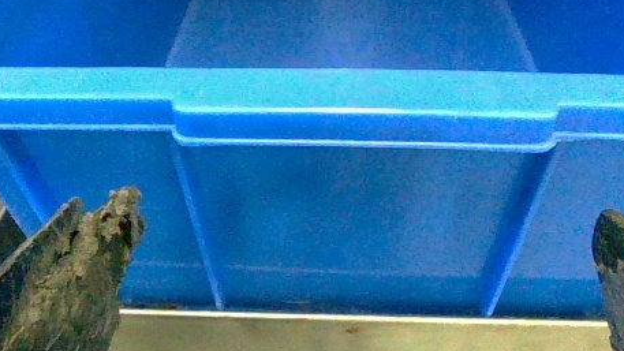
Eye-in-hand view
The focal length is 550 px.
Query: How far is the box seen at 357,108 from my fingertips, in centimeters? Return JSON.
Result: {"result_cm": 6.3}
